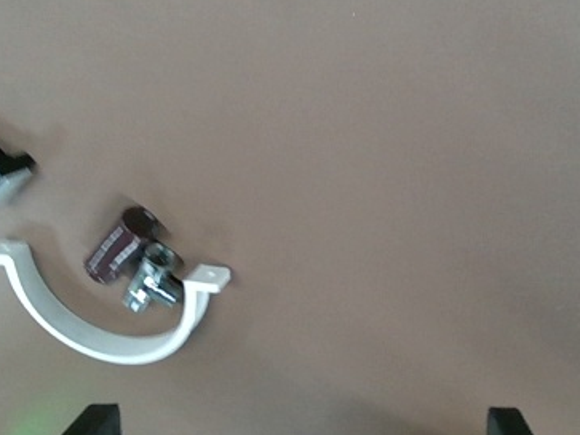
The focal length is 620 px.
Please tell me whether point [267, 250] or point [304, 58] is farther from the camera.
point [267, 250]
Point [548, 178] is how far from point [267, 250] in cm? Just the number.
19.9
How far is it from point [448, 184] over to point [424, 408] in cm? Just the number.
19.2
